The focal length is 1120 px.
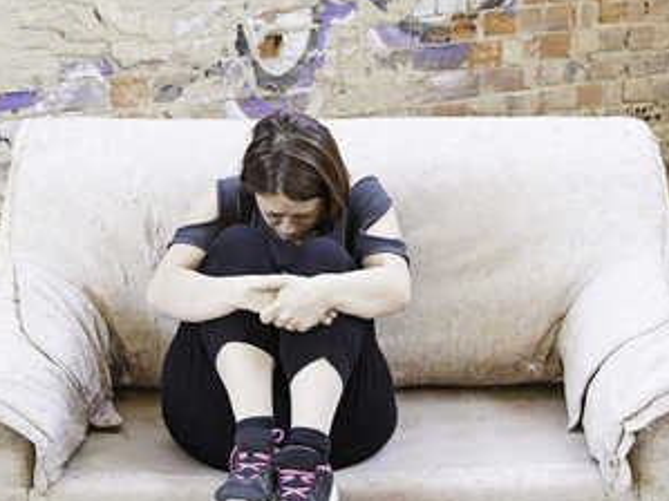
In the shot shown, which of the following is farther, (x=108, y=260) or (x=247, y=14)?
(x=247, y=14)

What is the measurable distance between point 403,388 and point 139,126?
1.01 m

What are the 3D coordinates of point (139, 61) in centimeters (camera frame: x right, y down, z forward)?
(-73, -71, 417)

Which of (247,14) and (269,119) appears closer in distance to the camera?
(269,119)

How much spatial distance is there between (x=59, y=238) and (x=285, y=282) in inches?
30.1

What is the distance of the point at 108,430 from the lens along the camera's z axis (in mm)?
2756

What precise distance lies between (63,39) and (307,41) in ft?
3.31

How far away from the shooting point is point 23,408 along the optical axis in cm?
244

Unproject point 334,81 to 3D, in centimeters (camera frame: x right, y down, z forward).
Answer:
(0, -69, 462)

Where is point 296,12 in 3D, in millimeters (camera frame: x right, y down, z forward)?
(-152, -944, 4452)

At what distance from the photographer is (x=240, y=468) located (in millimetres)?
2328

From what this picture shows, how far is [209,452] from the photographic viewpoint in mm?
2548

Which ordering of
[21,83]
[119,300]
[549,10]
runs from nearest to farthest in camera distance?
1. [119,300]
2. [21,83]
3. [549,10]

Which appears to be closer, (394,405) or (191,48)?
(394,405)

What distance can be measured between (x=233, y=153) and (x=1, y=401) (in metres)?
0.95

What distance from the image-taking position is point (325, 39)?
14.9ft

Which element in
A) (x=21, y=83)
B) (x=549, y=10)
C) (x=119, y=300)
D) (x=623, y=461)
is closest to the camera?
(x=623, y=461)

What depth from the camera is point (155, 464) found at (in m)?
2.59

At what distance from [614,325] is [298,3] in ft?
7.35

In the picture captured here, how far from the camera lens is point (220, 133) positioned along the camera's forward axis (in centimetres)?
305

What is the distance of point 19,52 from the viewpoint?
393 centimetres

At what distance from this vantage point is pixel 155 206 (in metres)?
2.95

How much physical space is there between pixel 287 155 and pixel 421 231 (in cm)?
57
